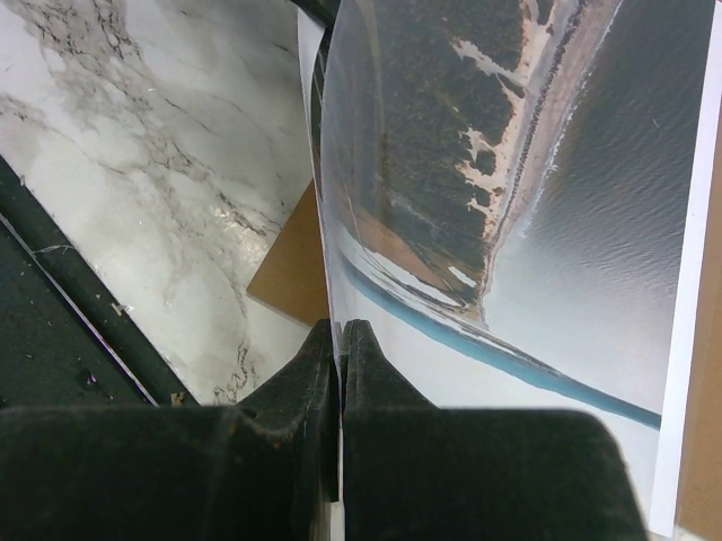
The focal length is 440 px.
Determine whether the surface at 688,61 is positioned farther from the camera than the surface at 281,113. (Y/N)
Y.

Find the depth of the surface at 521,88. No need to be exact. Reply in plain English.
The surface at 521,88 sits about 10 inches away.

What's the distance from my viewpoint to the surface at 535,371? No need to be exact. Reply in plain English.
It's about 9 inches away.

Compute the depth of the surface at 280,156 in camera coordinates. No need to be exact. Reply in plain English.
The surface at 280,156 sits about 9 inches away.

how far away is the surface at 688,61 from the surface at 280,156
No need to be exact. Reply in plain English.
Best guess: 11 inches.

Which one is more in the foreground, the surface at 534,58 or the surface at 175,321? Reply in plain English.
The surface at 175,321 is nearer.

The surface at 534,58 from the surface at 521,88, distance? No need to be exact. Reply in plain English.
I'd say 1 inch.

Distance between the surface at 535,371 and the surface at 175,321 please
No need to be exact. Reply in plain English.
It's about 7 inches.

